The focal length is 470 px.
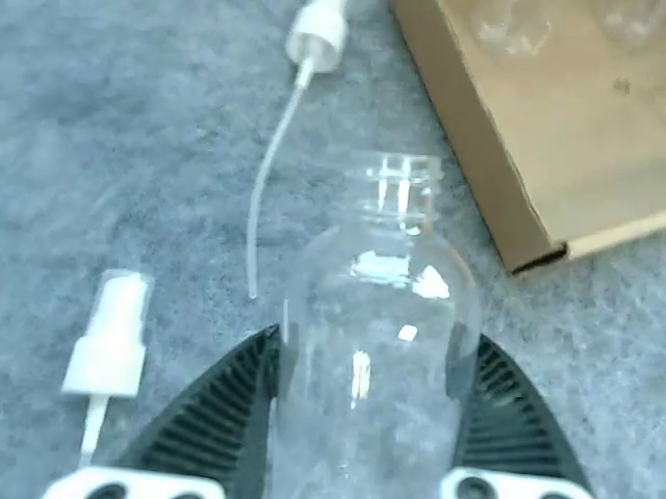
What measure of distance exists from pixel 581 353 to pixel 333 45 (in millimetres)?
161

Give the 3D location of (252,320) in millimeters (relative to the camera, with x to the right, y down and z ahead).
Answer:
(-35, 27, 178)

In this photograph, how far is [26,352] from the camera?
166 millimetres

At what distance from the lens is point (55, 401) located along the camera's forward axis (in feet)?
0.53

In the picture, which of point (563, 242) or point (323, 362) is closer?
point (323, 362)

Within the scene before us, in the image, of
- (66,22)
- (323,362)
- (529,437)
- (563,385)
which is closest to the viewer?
(529,437)

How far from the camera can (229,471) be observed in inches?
3.22

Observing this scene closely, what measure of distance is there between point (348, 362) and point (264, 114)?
0.426ft

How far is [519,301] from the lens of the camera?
190mm

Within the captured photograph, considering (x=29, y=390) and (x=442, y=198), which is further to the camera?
(x=442, y=198)

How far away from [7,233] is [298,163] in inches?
4.48

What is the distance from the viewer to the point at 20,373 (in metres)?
0.16

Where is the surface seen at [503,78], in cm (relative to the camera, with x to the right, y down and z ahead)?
(7.4, -8.0, 22.0)

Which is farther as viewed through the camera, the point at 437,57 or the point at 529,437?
the point at 437,57

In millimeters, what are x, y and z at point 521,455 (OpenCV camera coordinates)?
(32, 37, 84)

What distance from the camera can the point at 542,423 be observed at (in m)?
0.09

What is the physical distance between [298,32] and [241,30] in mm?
35

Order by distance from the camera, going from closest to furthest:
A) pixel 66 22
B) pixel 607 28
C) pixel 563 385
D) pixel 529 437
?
pixel 529 437 < pixel 563 385 < pixel 66 22 < pixel 607 28

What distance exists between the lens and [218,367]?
0.342ft

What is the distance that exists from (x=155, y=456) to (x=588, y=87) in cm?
23.4

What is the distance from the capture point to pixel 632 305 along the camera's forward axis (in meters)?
0.19

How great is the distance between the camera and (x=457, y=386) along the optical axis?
0.360 ft

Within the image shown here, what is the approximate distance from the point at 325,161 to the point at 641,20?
17.8cm
